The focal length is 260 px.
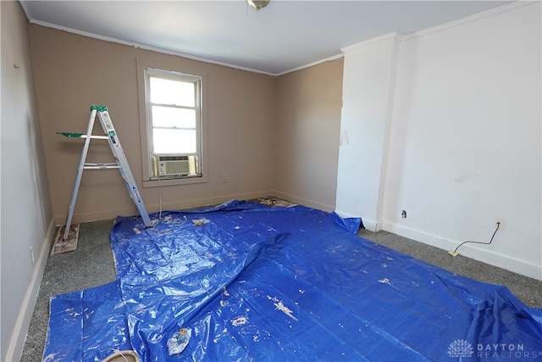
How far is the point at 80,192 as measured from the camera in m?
3.29

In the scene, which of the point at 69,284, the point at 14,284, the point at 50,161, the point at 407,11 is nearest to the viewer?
the point at 14,284

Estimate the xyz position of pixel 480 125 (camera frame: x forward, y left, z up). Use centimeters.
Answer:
(248, -201, 53)

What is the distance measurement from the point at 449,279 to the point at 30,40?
15.7 ft

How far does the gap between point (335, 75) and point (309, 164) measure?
1.44 metres

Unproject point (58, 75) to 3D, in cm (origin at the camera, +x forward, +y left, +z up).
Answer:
(303, 249, 124)

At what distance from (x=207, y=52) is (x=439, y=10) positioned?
9.10ft

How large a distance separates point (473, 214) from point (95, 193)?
4426mm

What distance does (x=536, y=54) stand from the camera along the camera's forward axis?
7.03ft

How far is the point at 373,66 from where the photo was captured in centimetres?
314

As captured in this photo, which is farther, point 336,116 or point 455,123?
point 336,116

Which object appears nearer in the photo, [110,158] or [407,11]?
[407,11]

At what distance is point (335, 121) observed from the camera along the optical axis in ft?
12.7

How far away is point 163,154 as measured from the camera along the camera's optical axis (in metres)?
3.87

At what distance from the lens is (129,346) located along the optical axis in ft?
4.66

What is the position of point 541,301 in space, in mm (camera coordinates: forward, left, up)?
(1920, -2016, -896)

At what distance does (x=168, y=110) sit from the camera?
3836 mm

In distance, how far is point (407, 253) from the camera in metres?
2.71

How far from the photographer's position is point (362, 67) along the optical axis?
10.6 ft

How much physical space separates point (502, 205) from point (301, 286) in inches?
80.5

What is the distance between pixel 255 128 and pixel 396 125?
2.43 m

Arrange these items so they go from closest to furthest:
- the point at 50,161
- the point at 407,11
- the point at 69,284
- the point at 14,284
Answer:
the point at 14,284 < the point at 69,284 < the point at 407,11 < the point at 50,161
